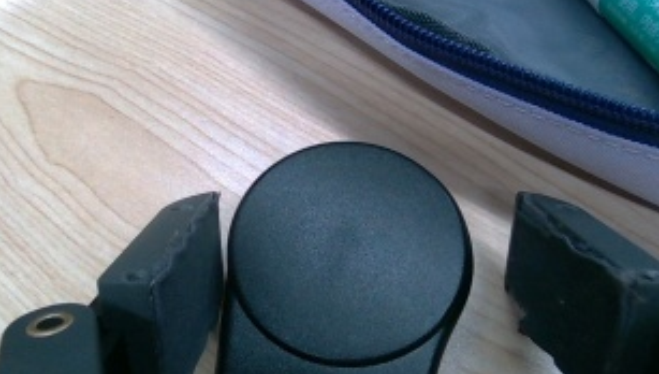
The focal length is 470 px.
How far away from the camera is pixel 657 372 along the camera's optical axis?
2.47 inches

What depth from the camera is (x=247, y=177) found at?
0.396 feet

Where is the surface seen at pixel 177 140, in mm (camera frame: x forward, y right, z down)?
(127, -41, -12)

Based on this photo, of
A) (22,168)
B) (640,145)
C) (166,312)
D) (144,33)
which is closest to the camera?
(166,312)

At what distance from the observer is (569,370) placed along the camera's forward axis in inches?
2.82

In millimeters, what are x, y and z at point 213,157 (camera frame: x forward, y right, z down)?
(124, -31, -8)

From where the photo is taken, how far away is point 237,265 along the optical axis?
0.077 m

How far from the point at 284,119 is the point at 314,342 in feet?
0.243

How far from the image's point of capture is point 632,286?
6.1cm

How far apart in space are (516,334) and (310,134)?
0.070m

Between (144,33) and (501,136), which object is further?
(144,33)

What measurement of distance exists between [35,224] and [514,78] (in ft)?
0.381

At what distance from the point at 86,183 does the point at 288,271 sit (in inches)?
2.87

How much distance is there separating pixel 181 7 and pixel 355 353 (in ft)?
0.430

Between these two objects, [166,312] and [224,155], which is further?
[224,155]

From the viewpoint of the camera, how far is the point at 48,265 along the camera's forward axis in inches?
4.25

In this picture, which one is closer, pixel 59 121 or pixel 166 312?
pixel 166 312

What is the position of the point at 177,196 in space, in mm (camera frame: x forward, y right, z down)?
(118, -38, 2)

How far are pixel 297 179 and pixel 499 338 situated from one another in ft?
0.183

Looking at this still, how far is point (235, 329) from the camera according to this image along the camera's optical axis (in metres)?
0.072

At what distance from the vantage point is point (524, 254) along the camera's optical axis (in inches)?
3.30

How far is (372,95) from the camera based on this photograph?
0.442 ft

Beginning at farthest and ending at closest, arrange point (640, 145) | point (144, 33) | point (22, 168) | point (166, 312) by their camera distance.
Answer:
point (144, 33)
point (22, 168)
point (640, 145)
point (166, 312)
